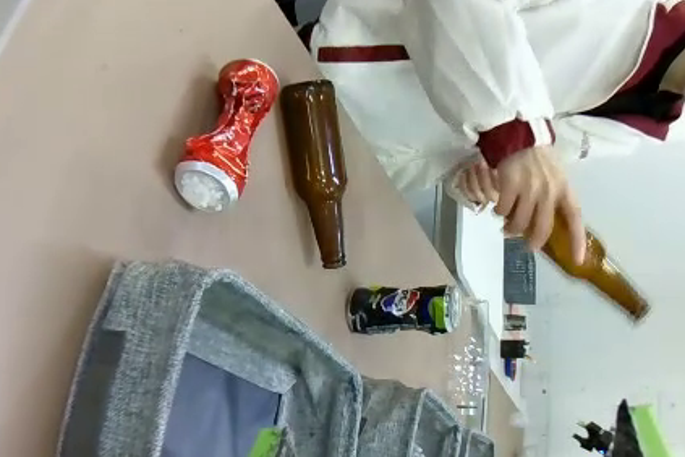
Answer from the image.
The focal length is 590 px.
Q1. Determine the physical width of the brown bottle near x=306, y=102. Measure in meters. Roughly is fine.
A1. 0.05 meters.

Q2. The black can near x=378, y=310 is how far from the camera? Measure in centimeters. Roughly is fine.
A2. 70 centimeters.

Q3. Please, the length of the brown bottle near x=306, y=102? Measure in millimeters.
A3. 191 millimeters.

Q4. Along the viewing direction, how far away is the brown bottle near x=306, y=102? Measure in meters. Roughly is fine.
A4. 0.56 meters.

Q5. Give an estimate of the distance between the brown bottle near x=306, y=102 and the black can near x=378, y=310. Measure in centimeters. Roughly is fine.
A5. 26 centimeters.

